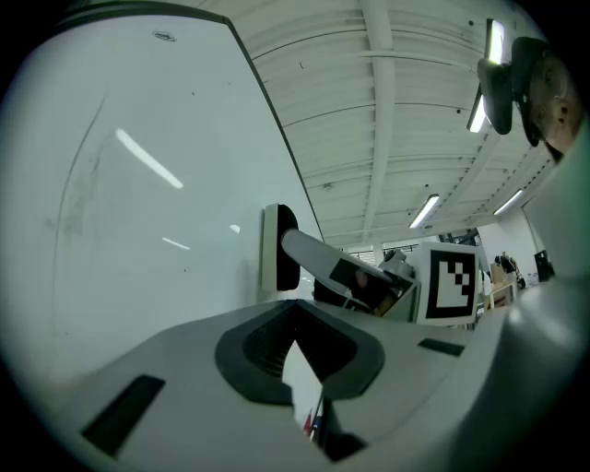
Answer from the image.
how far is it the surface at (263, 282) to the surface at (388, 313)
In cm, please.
13.9
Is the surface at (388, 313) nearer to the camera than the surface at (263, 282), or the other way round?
surface at (388, 313)
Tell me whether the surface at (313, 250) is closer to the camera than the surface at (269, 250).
Yes.
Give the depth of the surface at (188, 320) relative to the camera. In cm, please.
7.7
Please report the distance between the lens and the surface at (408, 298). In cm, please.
8.7
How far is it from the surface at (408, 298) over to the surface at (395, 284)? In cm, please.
1.7
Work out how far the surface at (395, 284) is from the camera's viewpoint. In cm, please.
9.3
